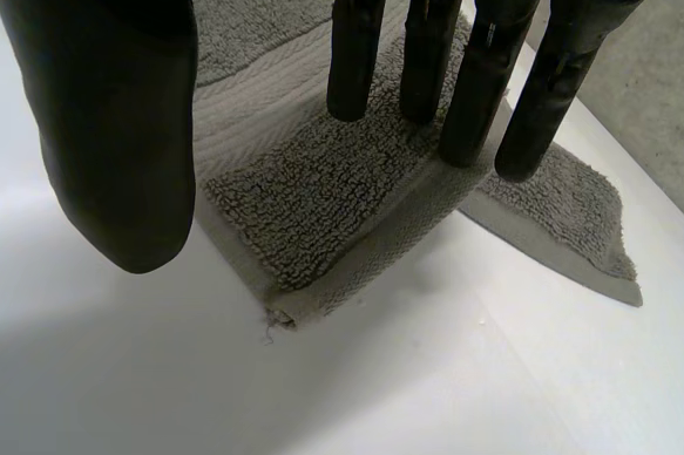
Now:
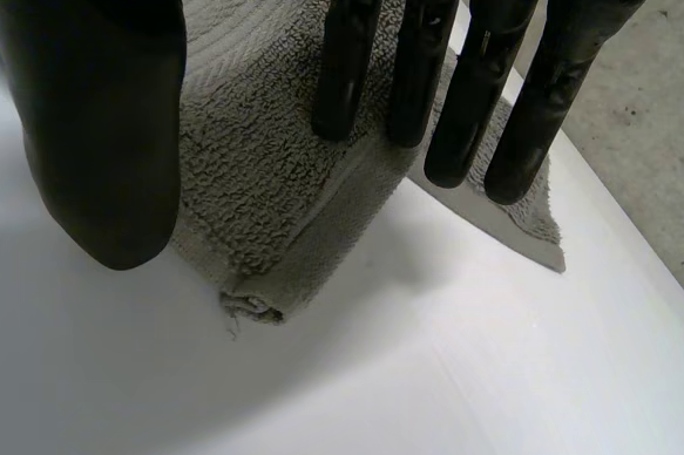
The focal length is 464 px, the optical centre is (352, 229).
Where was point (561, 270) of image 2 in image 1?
[638, 304]
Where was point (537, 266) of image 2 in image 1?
[614, 302]
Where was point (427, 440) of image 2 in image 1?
out of view
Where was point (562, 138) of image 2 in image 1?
[624, 157]
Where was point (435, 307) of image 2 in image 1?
[536, 354]
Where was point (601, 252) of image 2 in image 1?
[674, 277]
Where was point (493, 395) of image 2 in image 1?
[591, 428]
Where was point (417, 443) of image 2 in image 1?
out of view
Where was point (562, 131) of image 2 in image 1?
[623, 149]
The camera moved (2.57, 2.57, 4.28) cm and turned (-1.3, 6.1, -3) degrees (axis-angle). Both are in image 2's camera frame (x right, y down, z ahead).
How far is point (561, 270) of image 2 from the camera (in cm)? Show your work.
Same point in image 1: (638, 304)
Lens distortion: small
Corrected for the turn = (638, 304) rotated by (1.3, -6.1, 3) degrees = (569, 302)
Parallax in y = 302 - 270 = 32 px
Pixels from centre = 302 - 229 = 73 px
Depth = (focal length * move down - pixels from centre * move ahead) / parallax = (464 * 2.57 - 73 * 4.28) / 32 = (1192.48 - 312.44) / 32 = 880.04 / 32 = 27.5 cm
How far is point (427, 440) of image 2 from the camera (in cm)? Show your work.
Same point in image 1: out of view, so can't triangulate
Depth by eye ≈ 13.6 cm
